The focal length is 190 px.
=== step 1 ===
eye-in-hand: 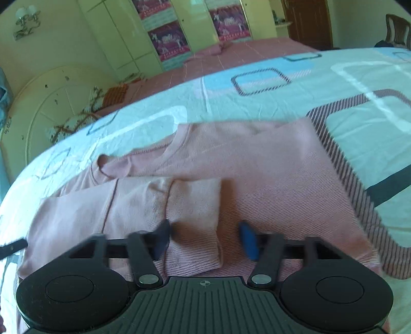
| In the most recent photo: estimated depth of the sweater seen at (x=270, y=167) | 18.7 cm |
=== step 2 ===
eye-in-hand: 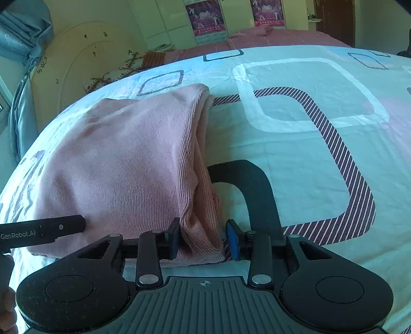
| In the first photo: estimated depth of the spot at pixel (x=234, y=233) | 14.3 cm |
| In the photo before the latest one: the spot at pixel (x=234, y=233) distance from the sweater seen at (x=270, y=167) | 8.2 cm |
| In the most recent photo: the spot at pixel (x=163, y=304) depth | 4.5 cm |
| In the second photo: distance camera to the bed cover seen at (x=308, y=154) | 18.3 cm |
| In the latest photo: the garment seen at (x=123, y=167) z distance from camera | 17.1 cm |
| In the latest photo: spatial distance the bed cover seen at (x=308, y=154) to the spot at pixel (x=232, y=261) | 13.4 cm |
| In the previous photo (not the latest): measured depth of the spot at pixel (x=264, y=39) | 138.7 cm |
